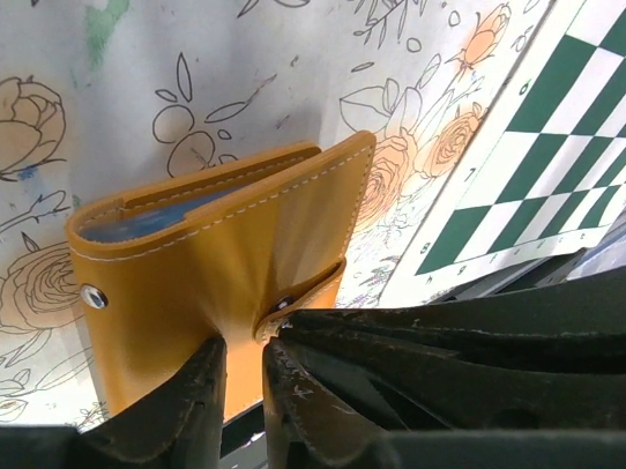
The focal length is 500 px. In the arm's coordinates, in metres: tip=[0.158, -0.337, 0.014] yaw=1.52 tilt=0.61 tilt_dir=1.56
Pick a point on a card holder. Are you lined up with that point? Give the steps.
Card holder: pixel (208, 251)
Spot straight below the gripper: (238, 345)
Gap right in the picture ~ -0.009 m
Gap up in the picture ~ 0.046 m
Picture right, in the arm's axes = (cos(yaw), sin(yaw)) = (cos(1.52), sin(1.52)) = (0.051, 0.999)
Picture up, in the arm's axes = (-sin(yaw), cos(yaw)) = (-0.999, 0.051)
Move = gap right * picture right + gap up * picture up = -0.009 * (0.051, 0.999) + 0.046 * (-0.999, 0.051) = (-0.046, -0.007) m
New position = tip + move = (0.158, -0.337) + (-0.046, -0.007) = (0.112, -0.344) m
Length of the move = sqrt((-0.046)**2 + (-0.007)**2) = 0.047 m
Lined up (within 0.02 m)? 0.047 >= 0.02, so no
